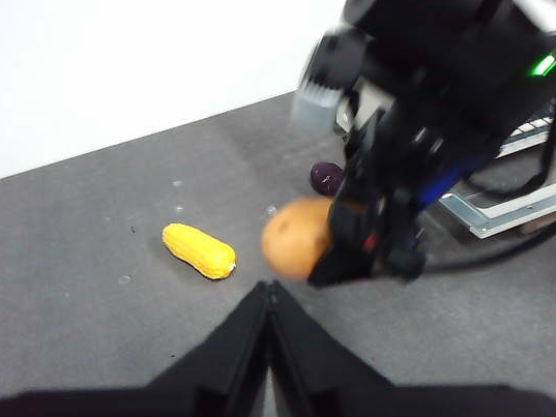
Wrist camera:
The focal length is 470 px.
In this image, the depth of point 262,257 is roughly 635 mm.
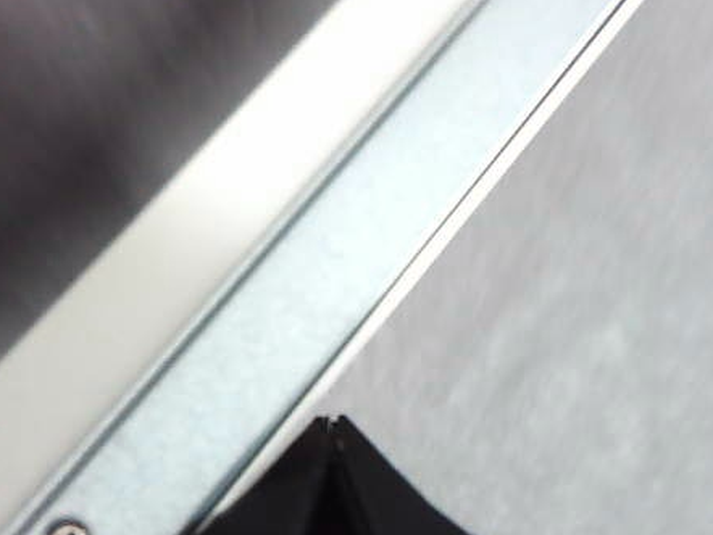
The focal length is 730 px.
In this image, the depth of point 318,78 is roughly 142 mm.
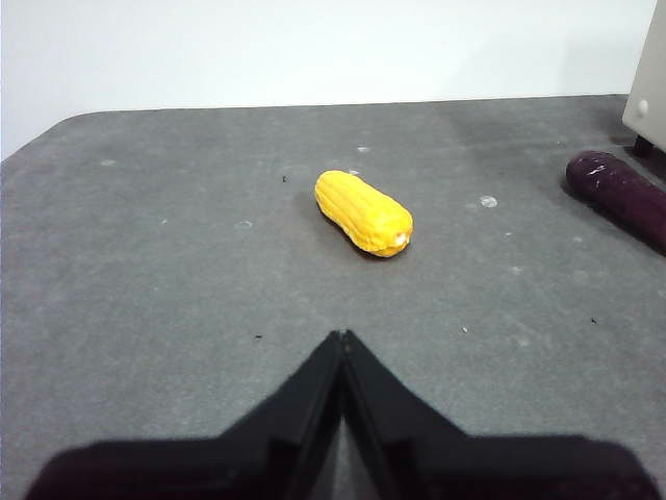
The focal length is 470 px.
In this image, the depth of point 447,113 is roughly 680 mm.
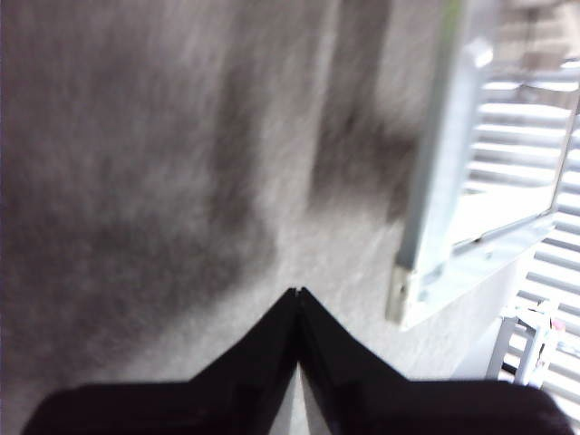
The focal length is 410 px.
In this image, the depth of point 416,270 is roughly 116 mm.
